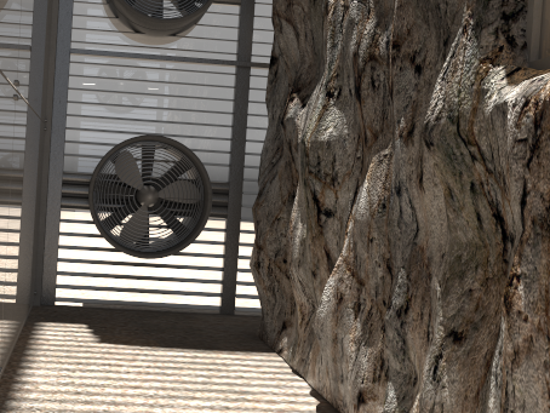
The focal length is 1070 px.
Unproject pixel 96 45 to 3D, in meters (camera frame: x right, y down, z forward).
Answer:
(-2.53, -2.28, 15.08)

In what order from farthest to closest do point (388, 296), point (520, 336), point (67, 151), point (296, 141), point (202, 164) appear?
point (67, 151) → point (202, 164) → point (296, 141) → point (388, 296) → point (520, 336)

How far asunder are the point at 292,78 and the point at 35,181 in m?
3.36

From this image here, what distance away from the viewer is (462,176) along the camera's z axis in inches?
247

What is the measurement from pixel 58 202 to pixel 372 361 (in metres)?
7.82

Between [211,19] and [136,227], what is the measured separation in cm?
327

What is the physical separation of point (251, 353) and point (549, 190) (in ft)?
24.1

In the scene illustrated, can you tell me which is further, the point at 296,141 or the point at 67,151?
the point at 67,151

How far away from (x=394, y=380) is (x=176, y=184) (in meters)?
6.95

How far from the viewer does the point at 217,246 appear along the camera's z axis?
1546 cm

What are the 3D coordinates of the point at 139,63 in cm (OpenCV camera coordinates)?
(-192, -203, 1520)

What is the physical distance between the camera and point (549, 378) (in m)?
5.00

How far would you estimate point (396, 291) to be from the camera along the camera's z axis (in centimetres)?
768

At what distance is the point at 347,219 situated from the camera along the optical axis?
30.7 ft

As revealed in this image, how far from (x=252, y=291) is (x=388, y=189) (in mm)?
7613

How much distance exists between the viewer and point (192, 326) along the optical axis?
13856 mm

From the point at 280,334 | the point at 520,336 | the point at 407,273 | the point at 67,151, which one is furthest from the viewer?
the point at 67,151

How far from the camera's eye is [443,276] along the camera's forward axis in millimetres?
6708

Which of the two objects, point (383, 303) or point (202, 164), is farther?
point (202, 164)

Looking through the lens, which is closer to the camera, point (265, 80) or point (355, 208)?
point (355, 208)

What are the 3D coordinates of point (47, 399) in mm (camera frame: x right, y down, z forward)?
(-1870, 1588, 8732)

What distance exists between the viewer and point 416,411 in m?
7.19

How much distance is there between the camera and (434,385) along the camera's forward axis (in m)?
6.50
